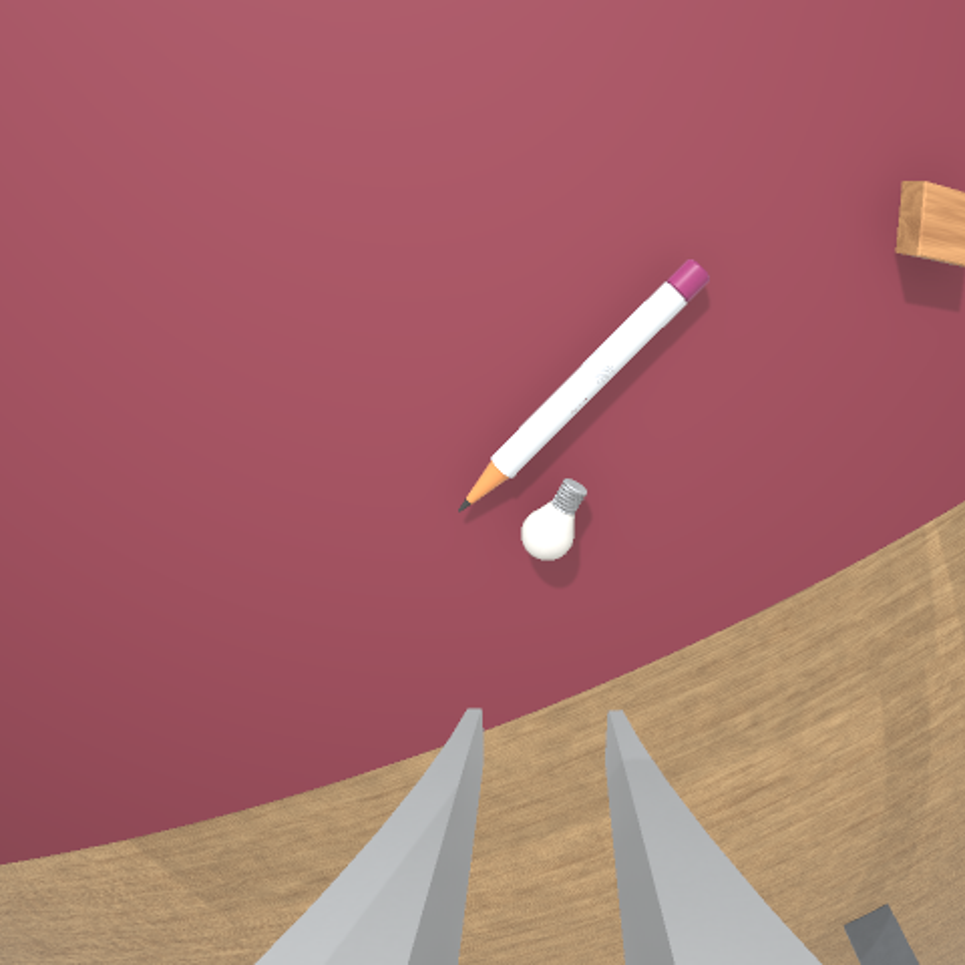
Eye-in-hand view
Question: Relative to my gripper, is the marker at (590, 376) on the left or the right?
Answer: right

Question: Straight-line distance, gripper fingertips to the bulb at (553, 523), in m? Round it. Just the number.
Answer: 0.17

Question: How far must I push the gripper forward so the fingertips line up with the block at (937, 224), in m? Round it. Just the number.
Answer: 0.16

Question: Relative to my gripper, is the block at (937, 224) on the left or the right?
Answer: right

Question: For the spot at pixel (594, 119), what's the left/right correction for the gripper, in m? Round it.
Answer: right 0.02

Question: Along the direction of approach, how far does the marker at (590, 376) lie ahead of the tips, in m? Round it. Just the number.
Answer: 0.17

